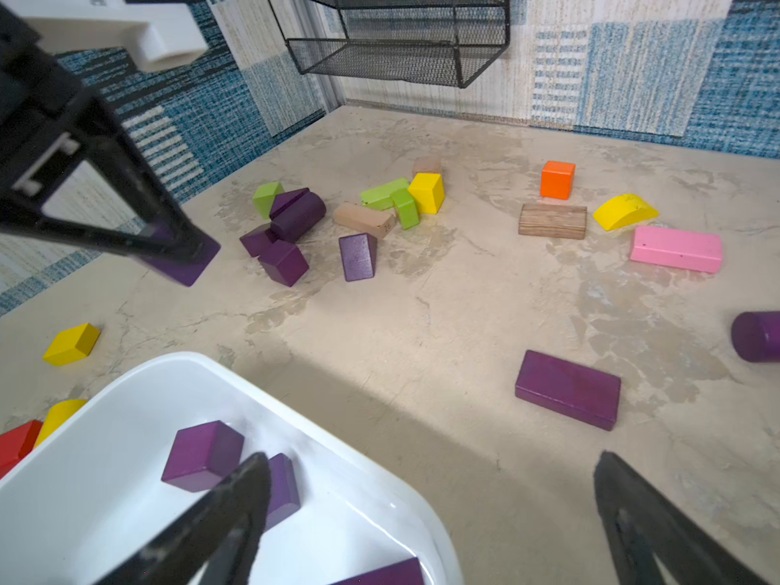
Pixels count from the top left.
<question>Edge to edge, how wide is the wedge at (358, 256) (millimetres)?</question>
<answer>34 mm.</answer>
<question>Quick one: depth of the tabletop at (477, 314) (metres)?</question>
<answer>0.273 m.</answer>
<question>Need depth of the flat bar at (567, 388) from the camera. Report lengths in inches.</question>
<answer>8.1 in.</answer>
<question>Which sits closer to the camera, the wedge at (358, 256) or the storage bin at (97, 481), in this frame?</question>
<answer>The storage bin.</answer>
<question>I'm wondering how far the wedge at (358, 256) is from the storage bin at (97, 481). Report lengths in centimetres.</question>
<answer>22.7 cm.</answer>
